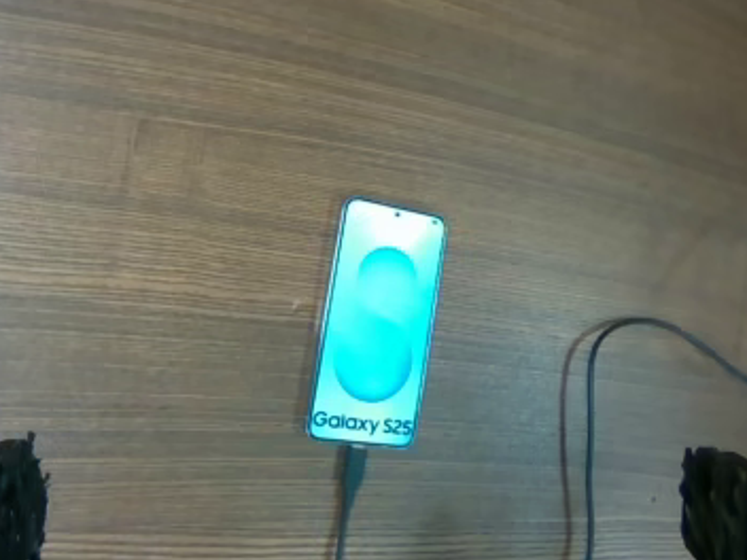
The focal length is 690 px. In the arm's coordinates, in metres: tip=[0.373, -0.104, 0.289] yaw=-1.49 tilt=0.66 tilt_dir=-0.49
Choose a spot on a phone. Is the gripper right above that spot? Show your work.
Phone: pixel (391, 238)
Going straight down, the gripper lands at: (158, 341)
Gap right in the picture ~ 0.135 m
Gap up in the picture ~ 0.061 m
Picture right, in the arm's axes = (cos(yaw), sin(yaw)) = (cos(-1.49), sin(-1.49)) = (0.081, -0.997)
Picture up, in the arm's axes = (-sin(yaw), cos(yaw)) = (0.997, 0.081)
Move = gap right * picture right + gap up * picture up = 0.135 * (0.081, -0.997) + 0.061 * (0.997, 0.081) = (0.072, -0.130) m
Goal = tip + move = (0.373, -0.104) + (0.072, -0.130) = (0.445, -0.234) m
Length of the move = sqrt(0.072**2 + (-0.130)**2) = 0.149 m
Lined up (within 0.02 m)? 0.149 >= 0.02, so no
